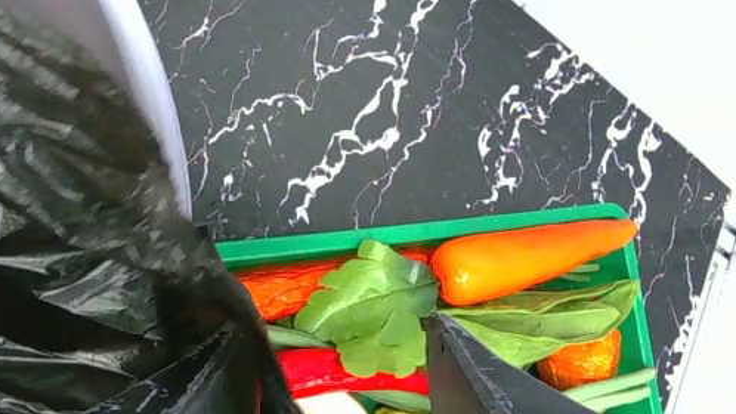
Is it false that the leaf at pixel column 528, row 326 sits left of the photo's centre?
yes
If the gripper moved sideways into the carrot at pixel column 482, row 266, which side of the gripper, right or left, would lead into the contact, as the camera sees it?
right
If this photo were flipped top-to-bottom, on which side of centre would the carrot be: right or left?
right
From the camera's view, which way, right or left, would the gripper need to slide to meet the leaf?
right
